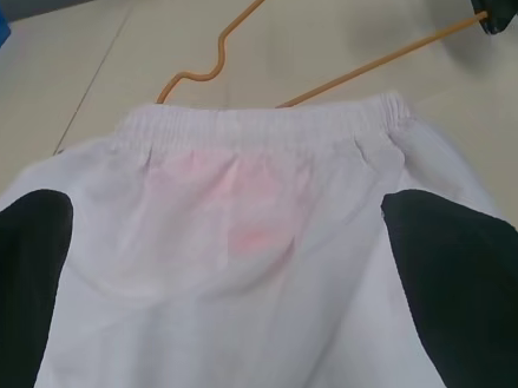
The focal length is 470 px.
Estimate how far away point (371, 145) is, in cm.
29.0
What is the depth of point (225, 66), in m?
0.435
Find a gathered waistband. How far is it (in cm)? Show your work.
Position in the image: (155, 126)
Edges: (116, 132), (411, 117)
Size in the image = √((411 − 116)² + (132 − 117)²) = 295 px
Actual size ≈ 21.2 cm
Depth = focal length × actual size ÷ size in the image = 470 × 21.2 ÷ 295 = 33.8 cm
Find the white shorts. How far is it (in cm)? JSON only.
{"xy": [233, 315], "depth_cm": 23.7}
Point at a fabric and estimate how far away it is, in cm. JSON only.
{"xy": [487, 301], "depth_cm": 7.0}
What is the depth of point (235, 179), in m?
0.300
